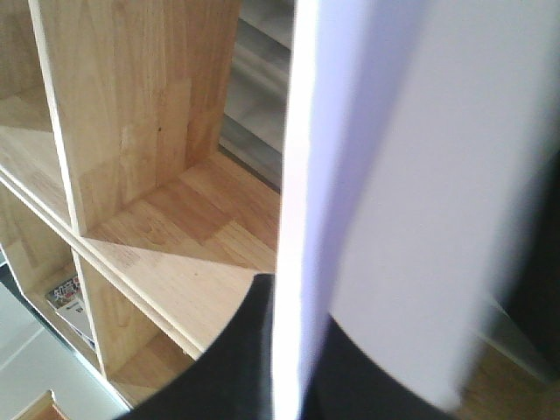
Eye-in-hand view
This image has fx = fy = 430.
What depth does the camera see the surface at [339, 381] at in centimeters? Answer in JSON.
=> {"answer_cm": 6.9}
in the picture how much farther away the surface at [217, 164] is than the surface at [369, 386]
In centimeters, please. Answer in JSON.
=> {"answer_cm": 71.5}
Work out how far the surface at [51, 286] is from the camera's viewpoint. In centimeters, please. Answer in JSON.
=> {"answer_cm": 117.1}
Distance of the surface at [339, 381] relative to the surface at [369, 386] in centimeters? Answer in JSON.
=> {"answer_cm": 0.5}
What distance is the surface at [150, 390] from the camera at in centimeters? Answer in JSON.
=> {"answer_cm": 107.1}
